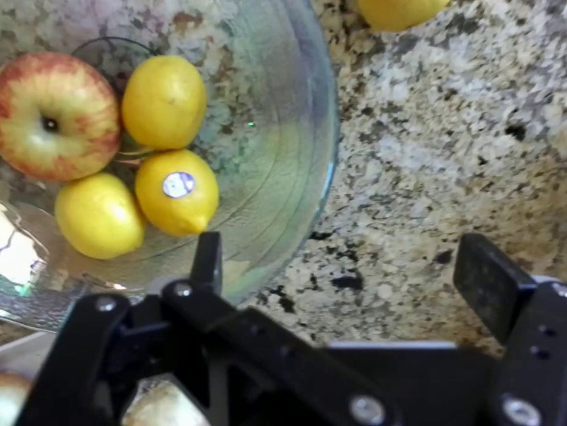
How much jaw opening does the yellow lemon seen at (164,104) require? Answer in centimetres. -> Approximately 5.4 cm.
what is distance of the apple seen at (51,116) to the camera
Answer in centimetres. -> 26.1 cm.
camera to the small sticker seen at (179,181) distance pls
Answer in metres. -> Approximately 0.292 m.
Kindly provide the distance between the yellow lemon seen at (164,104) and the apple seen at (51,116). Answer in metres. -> Close to 0.067 m.
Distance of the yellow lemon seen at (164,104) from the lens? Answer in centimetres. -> The yellow lemon seen at (164,104) sits about 27.2 cm away.
